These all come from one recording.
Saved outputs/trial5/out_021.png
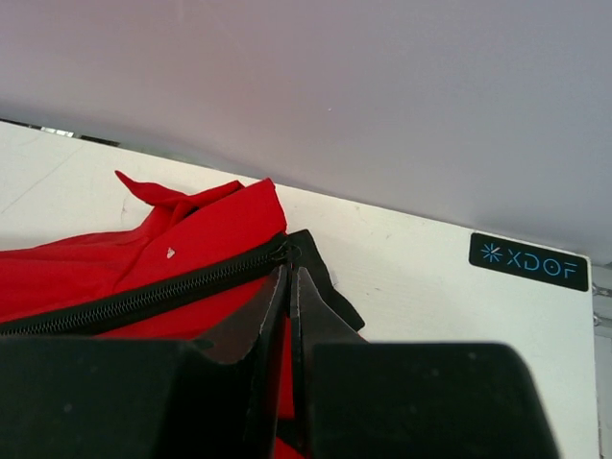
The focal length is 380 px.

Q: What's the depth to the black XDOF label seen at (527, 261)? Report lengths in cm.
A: About 35.6 cm.
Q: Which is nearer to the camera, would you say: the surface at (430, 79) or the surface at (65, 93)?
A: The surface at (430, 79).
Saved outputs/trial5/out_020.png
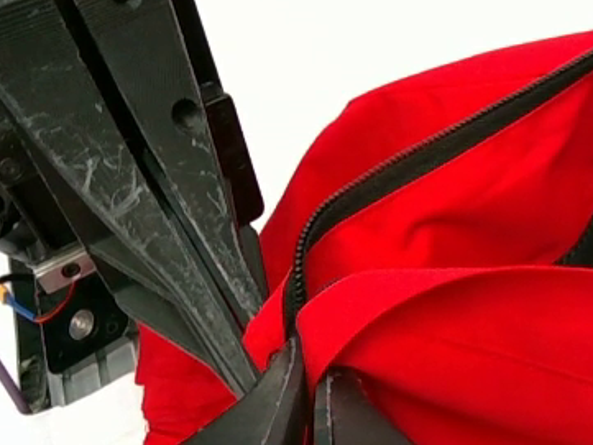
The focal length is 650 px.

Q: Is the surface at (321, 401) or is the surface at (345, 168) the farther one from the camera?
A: The surface at (345, 168).
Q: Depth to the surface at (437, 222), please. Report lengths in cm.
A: About 20.5 cm.
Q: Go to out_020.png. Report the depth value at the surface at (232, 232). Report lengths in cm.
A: About 17.2 cm.
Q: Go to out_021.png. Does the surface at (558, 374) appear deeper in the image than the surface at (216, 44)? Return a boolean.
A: True
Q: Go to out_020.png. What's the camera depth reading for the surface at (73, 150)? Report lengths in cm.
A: About 16.6 cm.
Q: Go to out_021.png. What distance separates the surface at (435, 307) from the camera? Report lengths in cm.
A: About 33.6 cm.
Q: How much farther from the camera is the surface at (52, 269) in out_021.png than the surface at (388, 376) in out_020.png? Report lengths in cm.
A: 17.5 cm.
